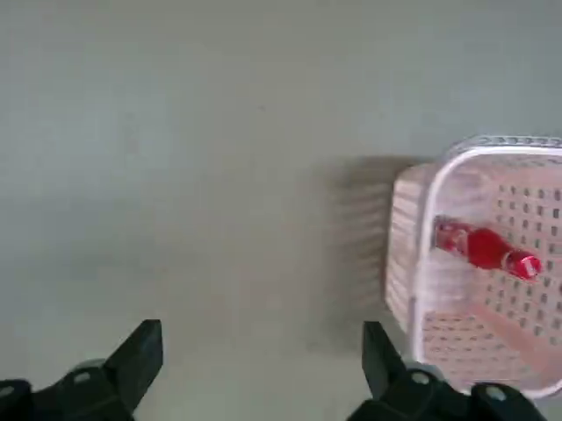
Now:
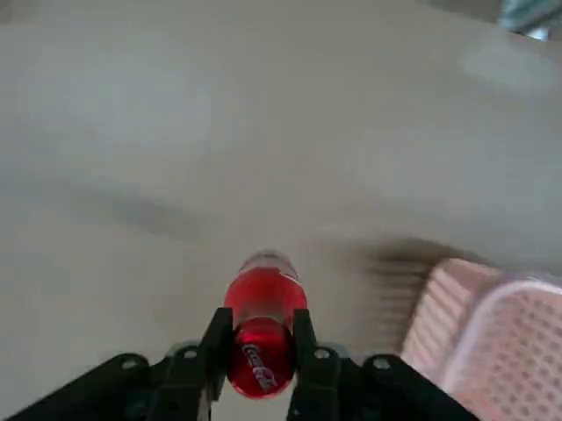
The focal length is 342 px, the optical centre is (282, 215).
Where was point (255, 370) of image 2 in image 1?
moved
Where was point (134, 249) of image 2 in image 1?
[69, 240]
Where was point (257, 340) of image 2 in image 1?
moved
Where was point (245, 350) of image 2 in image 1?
moved
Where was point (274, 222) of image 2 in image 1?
[205, 175]
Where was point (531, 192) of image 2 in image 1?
[472, 76]
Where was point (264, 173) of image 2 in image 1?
[180, 125]
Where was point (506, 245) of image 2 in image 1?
[460, 140]
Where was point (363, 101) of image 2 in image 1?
[264, 21]
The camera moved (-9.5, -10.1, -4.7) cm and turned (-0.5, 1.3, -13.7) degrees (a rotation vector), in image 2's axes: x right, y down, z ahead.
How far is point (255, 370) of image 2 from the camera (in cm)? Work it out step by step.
Same point in image 1: it moved, so can't triangulate
Depth ≈ 13.0 cm
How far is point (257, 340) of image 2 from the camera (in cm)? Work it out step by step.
Same point in image 1: it moved, so can't triangulate
Depth ≈ 13.0 cm
